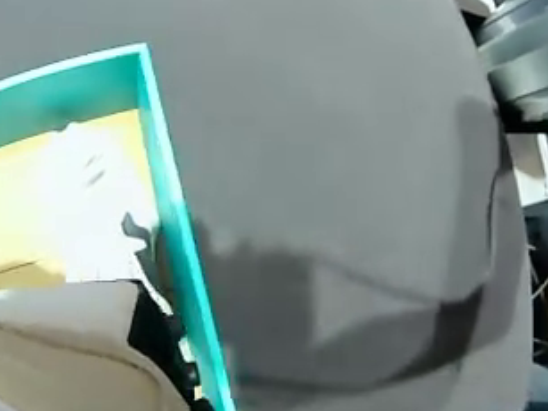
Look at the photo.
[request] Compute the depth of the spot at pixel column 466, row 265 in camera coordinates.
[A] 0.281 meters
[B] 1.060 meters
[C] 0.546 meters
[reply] C
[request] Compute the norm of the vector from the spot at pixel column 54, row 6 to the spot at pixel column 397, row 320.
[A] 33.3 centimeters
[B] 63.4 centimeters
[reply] B
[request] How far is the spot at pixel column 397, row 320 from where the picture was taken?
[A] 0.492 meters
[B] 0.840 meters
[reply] A
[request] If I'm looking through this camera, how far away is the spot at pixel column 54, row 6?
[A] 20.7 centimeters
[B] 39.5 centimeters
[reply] B
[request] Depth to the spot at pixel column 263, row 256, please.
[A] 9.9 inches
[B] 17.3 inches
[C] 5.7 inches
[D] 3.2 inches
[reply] B
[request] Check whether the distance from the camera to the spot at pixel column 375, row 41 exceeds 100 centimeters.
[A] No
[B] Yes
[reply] A
